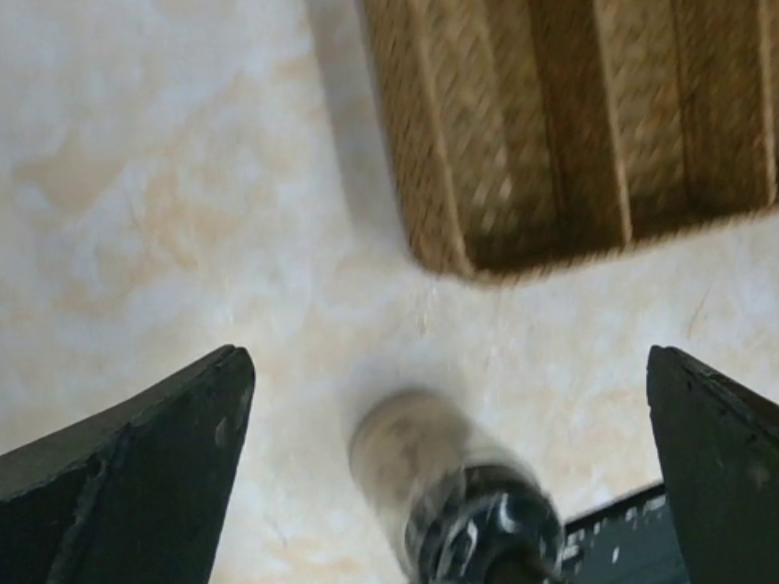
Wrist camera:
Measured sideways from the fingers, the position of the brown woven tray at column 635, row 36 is 9.8 centimetres right.
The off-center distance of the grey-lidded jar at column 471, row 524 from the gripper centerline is 0.9 centimetres right.
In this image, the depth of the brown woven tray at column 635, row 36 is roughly 35.9 centimetres.
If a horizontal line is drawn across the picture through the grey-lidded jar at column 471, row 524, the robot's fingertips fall above it.
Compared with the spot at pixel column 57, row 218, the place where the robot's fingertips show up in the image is lower.
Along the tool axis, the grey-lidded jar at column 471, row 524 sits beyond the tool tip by 0.9 centimetres.
